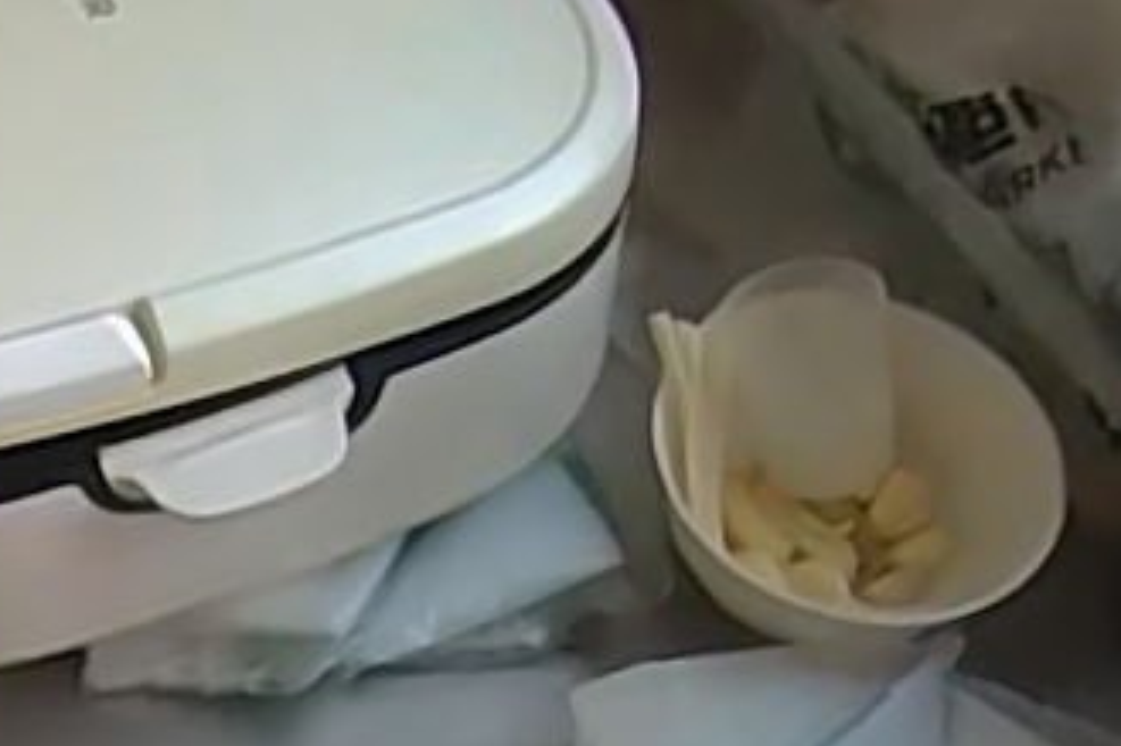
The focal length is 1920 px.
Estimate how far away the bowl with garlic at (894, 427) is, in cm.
64.8
